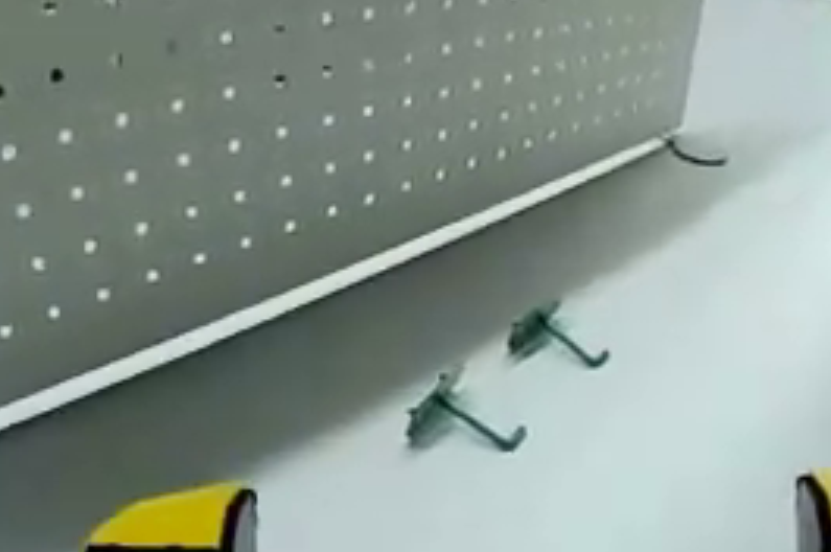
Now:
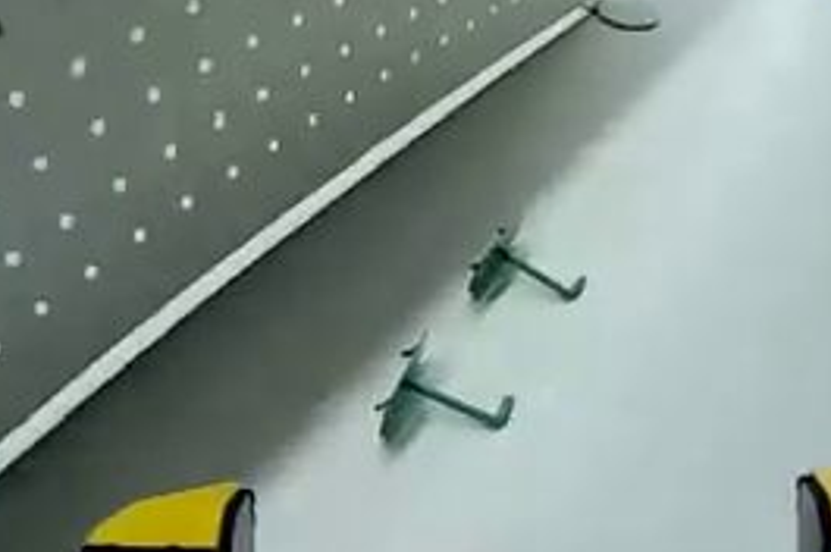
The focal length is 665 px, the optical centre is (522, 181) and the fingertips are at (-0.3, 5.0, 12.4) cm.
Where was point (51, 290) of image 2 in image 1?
[115, 281]
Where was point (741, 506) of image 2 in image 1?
out of view
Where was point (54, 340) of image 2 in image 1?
[108, 322]
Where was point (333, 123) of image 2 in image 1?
[388, 207]
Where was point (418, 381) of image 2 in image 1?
[449, 401]
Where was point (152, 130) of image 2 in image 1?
[227, 174]
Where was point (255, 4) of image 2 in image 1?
[337, 89]
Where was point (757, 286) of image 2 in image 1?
[764, 381]
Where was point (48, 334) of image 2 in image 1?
[103, 316]
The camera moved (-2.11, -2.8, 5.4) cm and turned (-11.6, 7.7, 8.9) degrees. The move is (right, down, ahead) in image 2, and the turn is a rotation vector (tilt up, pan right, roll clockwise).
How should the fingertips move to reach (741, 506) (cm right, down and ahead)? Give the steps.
Match in image 1: out of view, so can't triangulate
Depth by eye ≈ 20.6 cm
Right of the camera ≈ 7.8 cm
Down from the camera ≈ 11.5 cm
Offset = (right, down, depth) - fingertips = (7.8, 11.5, 20.6) - (-0.3, 5.0, 12.4) = (8.1, 6.5, 8.2) cm
If I closed now, would that point be between the fingertips? no
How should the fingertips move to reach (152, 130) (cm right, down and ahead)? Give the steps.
Match in image 1: (227, 174)
Lens distortion: too large to triangulate
Depth by eye ≈ 22.6 cm
Right of the camera ≈ -14.2 cm
Down from the camera ≈ -2.0 cm
Offset = (right, down, depth) - fingertips = (-14.2, -2.0, 22.6) - (-0.3, 5.0, 12.4) = (-13.9, -7.0, 10.2) cm
If I closed now, would that point be between the fingertips? no
